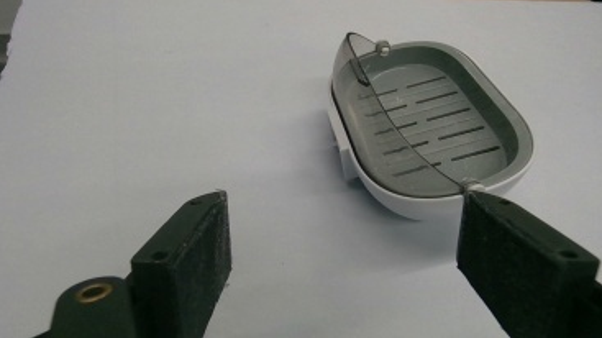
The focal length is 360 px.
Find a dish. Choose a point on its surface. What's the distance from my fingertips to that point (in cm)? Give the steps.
Where the fingertips would meet: pixel (338, 217), depth ≈ 11.4 cm
Dish: pixel (432, 132), depth ≈ 20.1 cm
Ahead = object depth - fingertip depth = 20.1 - 11.4 = 8.7 cm
Right of the fingertips ≈ 6.0 cm
Down from the fingertips ≈ -4.2 cm
Straight-line distance = √(ahead² + right² + down²) = √(8.7² + 6.0² + (-4.2)²) = 11.4 cm
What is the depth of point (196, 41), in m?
0.30
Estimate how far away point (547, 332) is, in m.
0.07
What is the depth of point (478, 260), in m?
0.09
